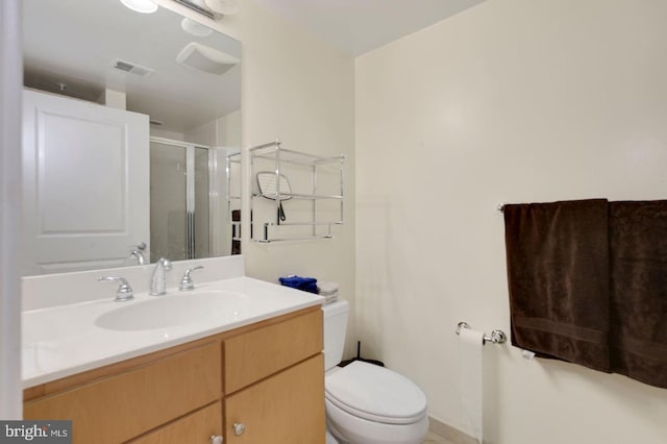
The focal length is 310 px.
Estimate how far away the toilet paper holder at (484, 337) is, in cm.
144.6
